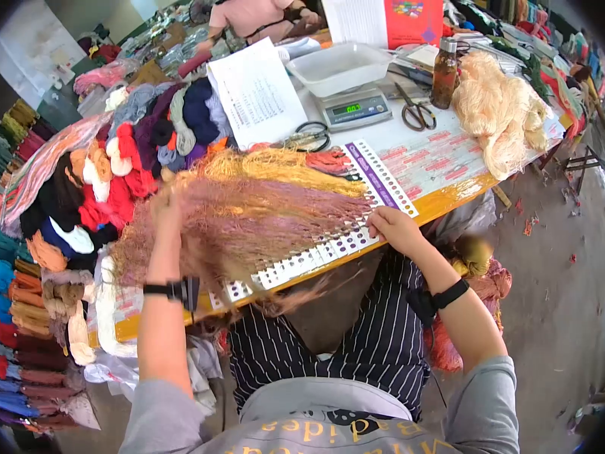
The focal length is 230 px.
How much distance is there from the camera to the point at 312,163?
0.536m

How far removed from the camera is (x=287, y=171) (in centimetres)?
53.5

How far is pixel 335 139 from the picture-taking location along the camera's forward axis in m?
0.579

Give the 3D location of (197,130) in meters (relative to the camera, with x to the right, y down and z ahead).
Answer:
(-0.264, -0.249, 0.515)

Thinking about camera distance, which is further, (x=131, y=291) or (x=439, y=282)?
(x=131, y=291)

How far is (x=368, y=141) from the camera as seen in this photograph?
1.818ft

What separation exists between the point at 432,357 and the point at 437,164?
0.776 m

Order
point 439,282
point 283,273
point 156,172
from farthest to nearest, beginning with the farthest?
point 156,172, point 283,273, point 439,282

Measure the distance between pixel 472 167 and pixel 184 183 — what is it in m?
0.740

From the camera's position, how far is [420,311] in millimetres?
346

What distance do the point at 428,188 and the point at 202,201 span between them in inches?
20.97

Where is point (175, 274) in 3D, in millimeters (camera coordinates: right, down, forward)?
(-211, 78, 341)

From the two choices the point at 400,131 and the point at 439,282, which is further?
the point at 400,131

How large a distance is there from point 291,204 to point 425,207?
290 millimetres

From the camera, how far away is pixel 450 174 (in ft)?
1.527

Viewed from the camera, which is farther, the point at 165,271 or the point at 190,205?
the point at 190,205

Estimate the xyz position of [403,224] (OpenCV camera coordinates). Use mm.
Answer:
(169, -4, 366)

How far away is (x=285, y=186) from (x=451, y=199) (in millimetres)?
380

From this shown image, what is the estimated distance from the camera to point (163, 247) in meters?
0.324

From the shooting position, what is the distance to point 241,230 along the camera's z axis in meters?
0.498

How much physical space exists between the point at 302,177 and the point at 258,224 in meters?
0.146

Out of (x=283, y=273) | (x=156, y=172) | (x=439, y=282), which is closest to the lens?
(x=439, y=282)

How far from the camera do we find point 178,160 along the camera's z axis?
20.45 inches
